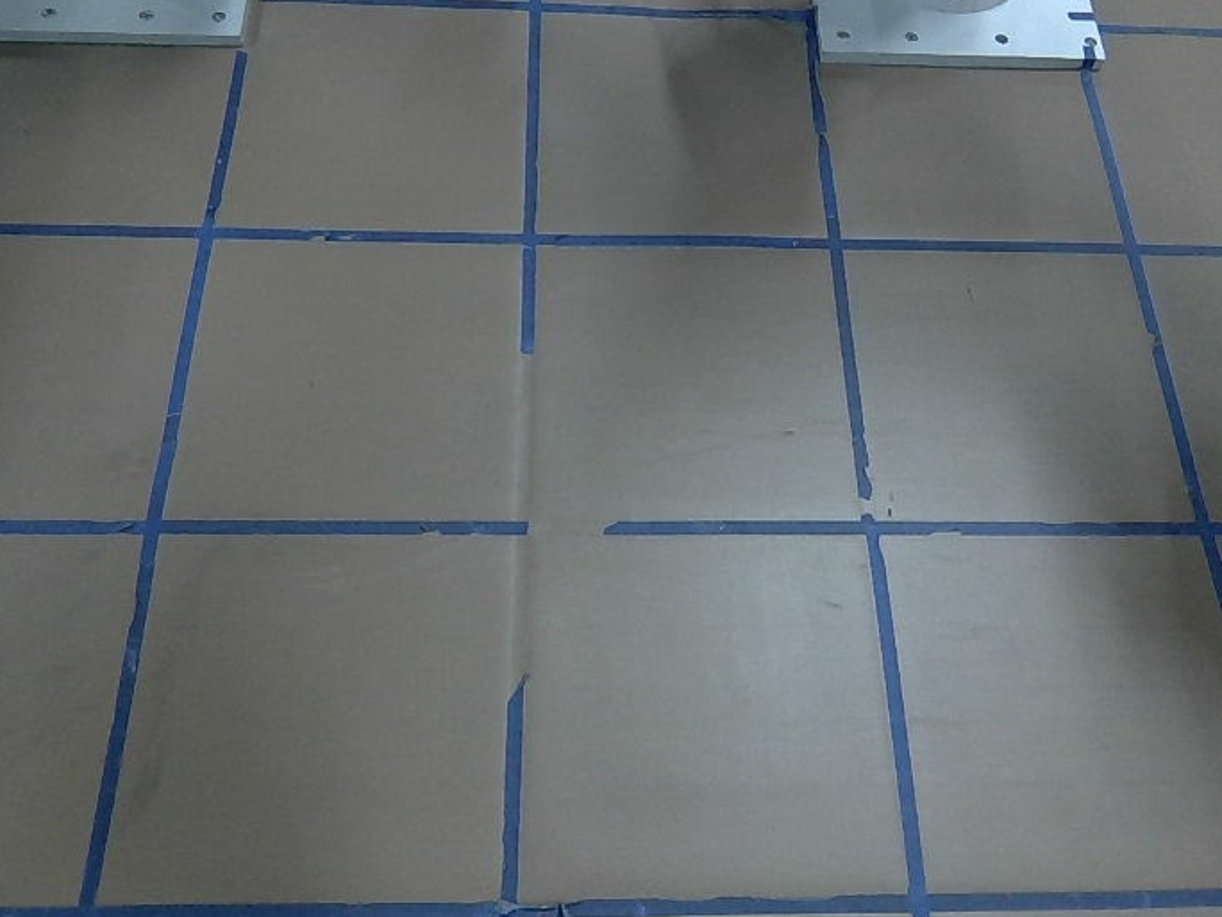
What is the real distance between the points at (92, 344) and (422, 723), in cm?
37.3
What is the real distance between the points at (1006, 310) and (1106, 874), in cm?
40.1
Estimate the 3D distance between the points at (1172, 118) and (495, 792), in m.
0.78
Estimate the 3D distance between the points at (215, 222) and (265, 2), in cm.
23.1
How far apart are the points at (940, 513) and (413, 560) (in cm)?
36.6
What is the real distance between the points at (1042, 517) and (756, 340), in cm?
23.9
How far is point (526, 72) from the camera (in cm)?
104.7
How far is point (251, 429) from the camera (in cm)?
87.8
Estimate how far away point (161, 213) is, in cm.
96.5
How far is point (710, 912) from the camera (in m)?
0.74
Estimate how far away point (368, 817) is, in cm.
75.4
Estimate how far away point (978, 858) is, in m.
0.76
